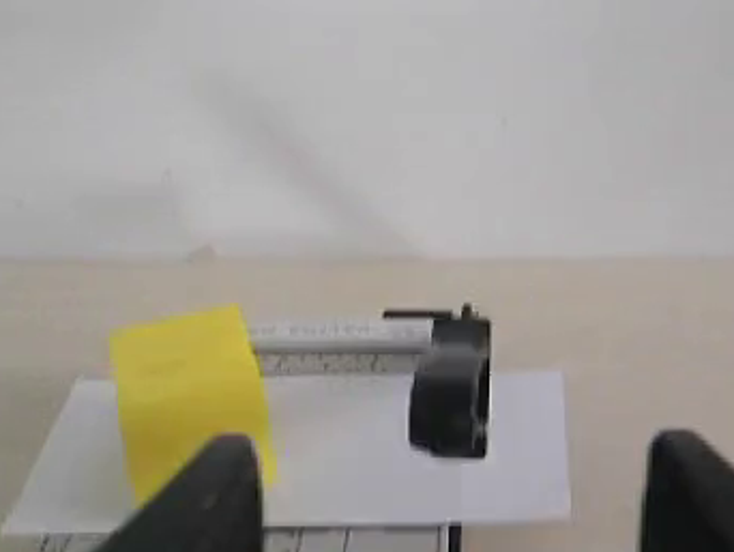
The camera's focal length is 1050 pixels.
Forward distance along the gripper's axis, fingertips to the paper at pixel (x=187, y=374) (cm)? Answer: 31.0
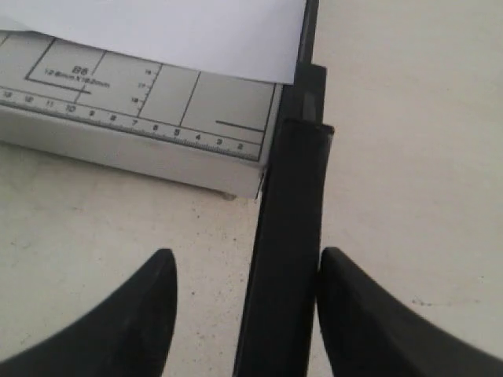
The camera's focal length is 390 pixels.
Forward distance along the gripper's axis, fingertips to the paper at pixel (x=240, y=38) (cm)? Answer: 13.2
